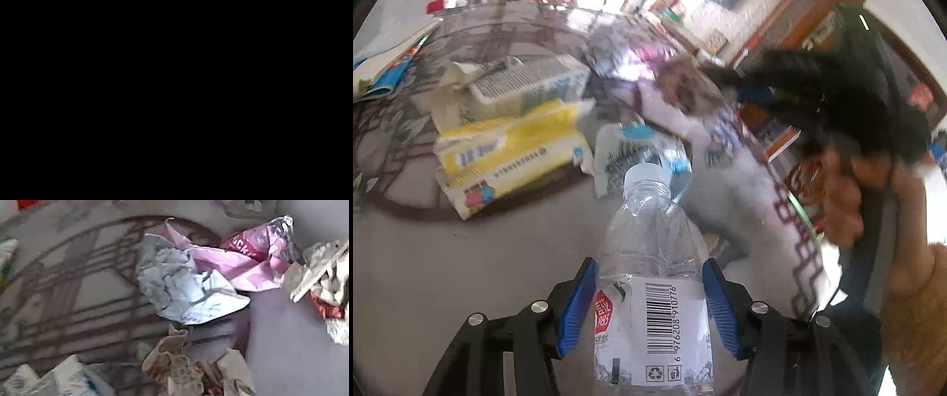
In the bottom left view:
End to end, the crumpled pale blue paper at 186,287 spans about 83 millimeters.
